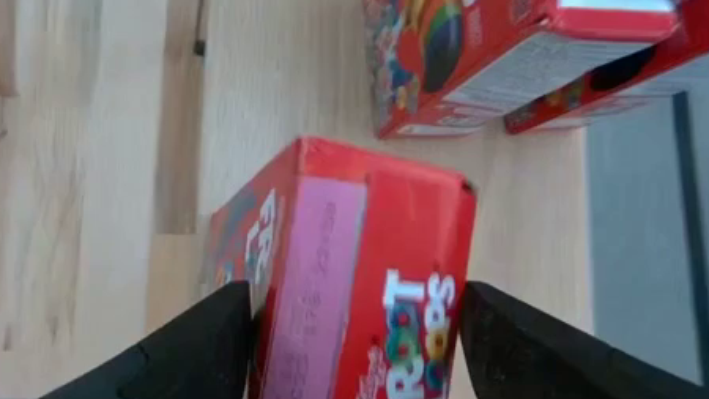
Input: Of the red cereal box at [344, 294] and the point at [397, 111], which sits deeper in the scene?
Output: point at [397, 111]
